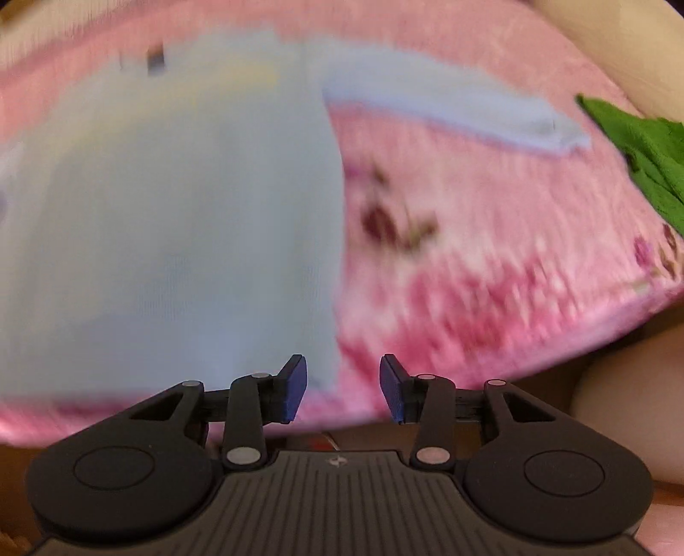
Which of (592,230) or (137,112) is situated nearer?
(592,230)

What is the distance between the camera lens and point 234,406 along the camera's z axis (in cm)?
7.7

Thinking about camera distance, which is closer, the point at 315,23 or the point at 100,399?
the point at 100,399

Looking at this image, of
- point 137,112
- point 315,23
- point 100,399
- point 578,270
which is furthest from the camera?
point 315,23

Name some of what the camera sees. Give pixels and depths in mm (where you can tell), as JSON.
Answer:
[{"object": "blanket", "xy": [492, 257], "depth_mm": 259}, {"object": "green cloth", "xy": [641, 158]}, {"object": "garment", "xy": [171, 223], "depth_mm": 271}]

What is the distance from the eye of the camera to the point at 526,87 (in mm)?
399

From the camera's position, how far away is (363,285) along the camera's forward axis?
24.8 cm

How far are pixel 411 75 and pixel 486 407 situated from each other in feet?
1.533

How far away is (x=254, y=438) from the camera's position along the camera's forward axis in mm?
63

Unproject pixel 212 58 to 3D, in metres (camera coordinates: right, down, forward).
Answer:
(-0.218, -0.395, 0.406)

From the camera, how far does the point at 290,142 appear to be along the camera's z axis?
1.025 ft

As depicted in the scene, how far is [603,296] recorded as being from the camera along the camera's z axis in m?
0.252

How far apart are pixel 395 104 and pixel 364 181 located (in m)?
0.147

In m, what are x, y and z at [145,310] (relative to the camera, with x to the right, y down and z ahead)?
(-0.164, 0.017, 0.233)

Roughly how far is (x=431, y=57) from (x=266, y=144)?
345 millimetres

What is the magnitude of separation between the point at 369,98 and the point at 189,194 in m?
0.248

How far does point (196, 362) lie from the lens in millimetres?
221

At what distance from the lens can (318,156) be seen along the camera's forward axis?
11.94 inches
